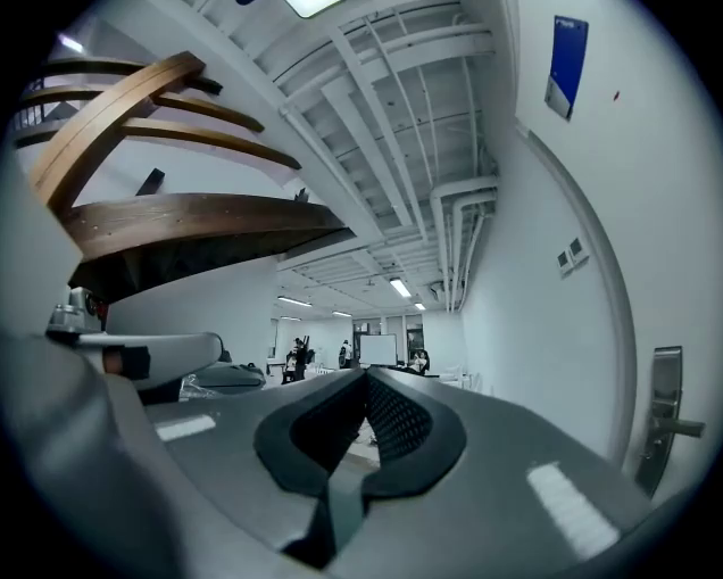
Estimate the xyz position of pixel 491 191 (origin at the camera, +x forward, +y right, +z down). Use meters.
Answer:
(0.948, 0.947, -0.708)

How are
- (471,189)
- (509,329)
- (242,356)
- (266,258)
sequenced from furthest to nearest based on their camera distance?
(266,258)
(242,356)
(509,329)
(471,189)

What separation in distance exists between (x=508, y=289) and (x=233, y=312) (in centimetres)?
264.3

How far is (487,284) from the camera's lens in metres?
1.690

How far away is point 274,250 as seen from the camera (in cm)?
191.3

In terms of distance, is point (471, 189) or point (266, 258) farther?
point (266, 258)

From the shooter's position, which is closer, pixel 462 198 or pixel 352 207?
pixel 462 198

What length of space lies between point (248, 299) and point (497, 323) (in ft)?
9.033

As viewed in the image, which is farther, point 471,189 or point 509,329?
point 509,329

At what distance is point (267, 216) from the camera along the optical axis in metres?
0.796

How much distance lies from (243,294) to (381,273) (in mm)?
2009

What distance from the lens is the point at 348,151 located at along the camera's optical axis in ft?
3.465

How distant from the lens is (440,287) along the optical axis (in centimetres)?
302.2

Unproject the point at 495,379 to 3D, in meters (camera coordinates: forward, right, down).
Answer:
(1.474, 1.468, 1.009)

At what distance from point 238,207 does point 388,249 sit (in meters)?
1.540

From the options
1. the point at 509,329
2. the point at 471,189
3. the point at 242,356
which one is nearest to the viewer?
the point at 471,189

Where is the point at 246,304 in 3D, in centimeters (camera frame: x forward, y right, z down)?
(178.0, -134.6, 17.9)

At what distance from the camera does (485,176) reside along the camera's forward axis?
850 mm

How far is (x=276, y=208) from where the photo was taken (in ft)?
2.800

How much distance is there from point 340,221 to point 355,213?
0.553ft

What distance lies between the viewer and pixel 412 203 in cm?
118.8

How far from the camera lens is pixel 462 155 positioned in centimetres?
98.7

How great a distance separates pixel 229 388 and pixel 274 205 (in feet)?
3.002
